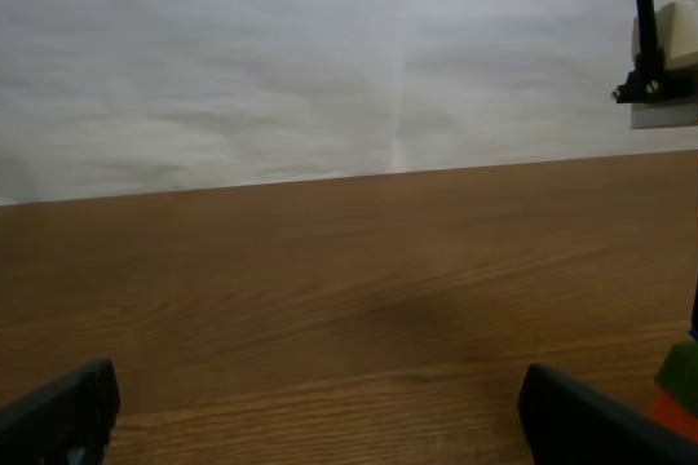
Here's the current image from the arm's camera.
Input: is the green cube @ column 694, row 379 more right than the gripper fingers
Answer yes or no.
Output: yes
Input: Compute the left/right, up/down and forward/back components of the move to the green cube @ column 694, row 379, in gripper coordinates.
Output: right by 0.190 m, down by 0.085 m, forward by 0.090 m
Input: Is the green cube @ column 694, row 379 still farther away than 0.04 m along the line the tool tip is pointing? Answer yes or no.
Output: yes
